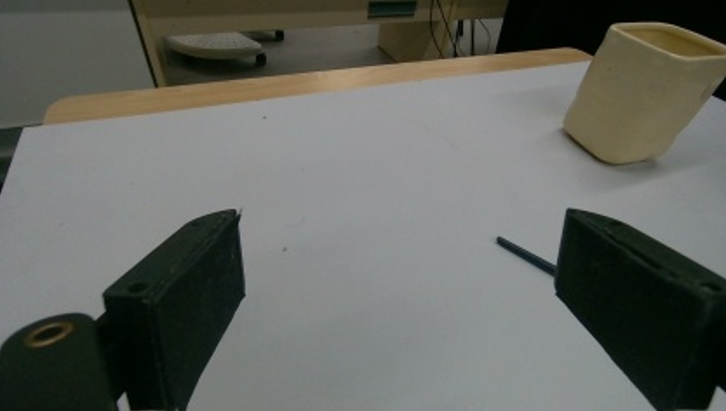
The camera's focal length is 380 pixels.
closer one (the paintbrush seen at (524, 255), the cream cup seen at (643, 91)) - The paintbrush.
